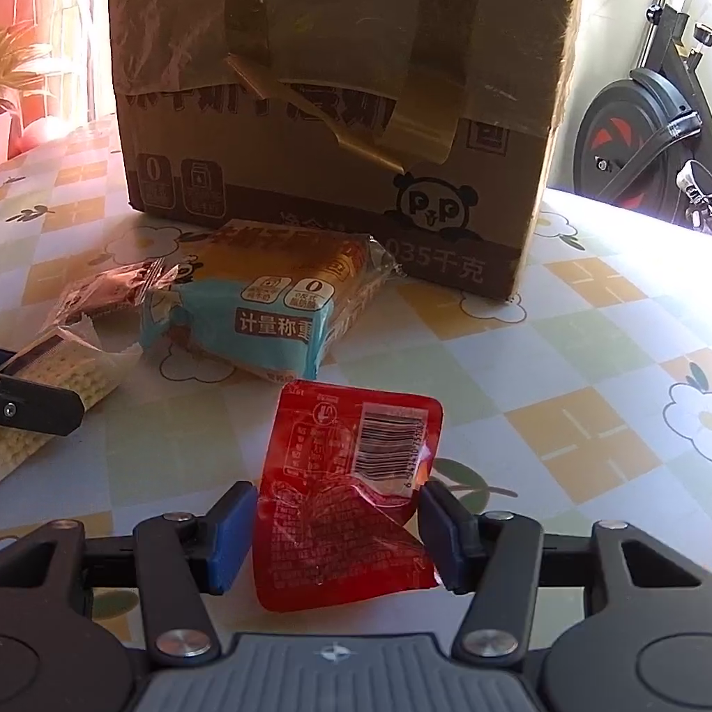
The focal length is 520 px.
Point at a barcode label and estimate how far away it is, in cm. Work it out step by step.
Position in the image: (392, 432)
Opposite edges: (356, 445), (421, 454)
Size in the image = √((421 − 356)² + (454 − 445)²) = 66 px
Actual size ≈ 2.0 cm
Depth = focal length × actual size / size in the image = 520 × 2.0 / 66 = 15.8 cm
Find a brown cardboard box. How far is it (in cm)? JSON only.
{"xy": [403, 42], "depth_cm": 21.5}
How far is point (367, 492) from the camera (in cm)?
14.2
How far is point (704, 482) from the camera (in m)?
0.185
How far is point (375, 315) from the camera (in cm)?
27.2
